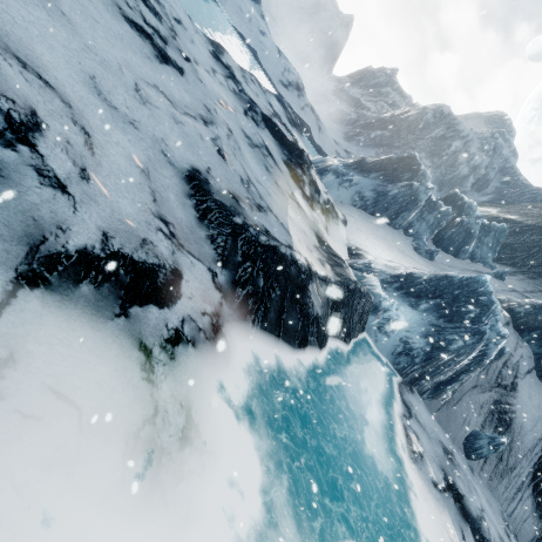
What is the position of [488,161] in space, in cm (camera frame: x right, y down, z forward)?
(4382, -2224, 7527)

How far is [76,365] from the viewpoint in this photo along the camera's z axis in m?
4.37

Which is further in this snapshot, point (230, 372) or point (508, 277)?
point (508, 277)

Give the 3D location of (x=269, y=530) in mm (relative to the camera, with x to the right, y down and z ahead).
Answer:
(-28, 3983, 6011)

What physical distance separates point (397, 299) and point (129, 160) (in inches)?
645

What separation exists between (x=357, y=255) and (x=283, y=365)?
48.5ft

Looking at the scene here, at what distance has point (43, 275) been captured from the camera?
4401 mm

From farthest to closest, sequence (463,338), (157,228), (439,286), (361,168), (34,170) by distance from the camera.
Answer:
1. (361,168)
2. (439,286)
3. (463,338)
4. (157,228)
5. (34,170)

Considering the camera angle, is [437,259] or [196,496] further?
[437,259]

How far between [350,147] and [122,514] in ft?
232

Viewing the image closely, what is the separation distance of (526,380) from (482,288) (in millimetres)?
6424

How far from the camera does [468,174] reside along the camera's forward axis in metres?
71.2

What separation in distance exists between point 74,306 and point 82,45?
6461mm

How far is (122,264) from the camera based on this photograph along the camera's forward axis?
17.7 ft

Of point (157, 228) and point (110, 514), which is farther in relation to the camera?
point (157, 228)

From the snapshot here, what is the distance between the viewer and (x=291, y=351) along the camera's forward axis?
9.44 metres

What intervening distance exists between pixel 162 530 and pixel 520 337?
26.6 metres

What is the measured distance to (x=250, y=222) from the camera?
949 cm

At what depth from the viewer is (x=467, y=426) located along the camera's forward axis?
20.1 meters

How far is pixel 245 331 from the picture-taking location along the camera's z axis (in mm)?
8015

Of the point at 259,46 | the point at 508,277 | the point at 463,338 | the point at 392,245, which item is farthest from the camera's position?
the point at 259,46

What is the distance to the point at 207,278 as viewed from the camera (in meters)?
7.36

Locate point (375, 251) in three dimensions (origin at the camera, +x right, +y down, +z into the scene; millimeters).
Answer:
(6897, -1328, 24737)
